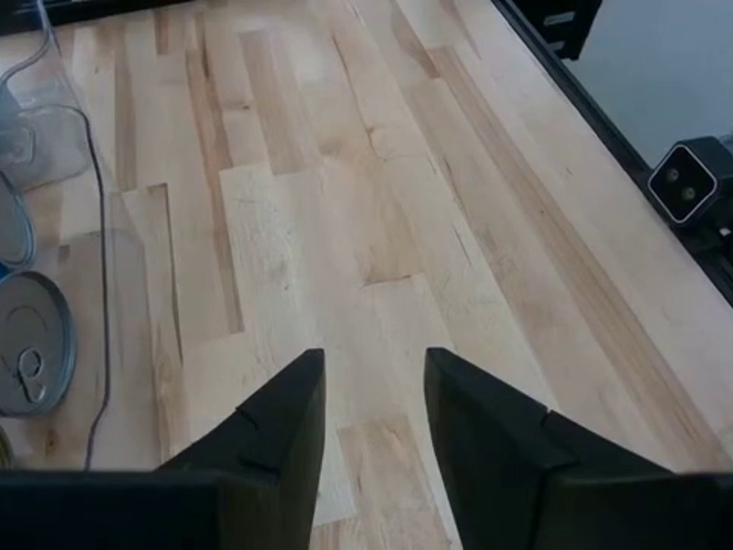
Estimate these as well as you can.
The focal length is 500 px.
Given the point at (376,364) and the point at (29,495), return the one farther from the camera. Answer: The point at (376,364).
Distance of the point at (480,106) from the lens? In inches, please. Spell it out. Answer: Eighteen inches.
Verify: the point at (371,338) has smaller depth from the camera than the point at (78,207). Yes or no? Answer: Yes.
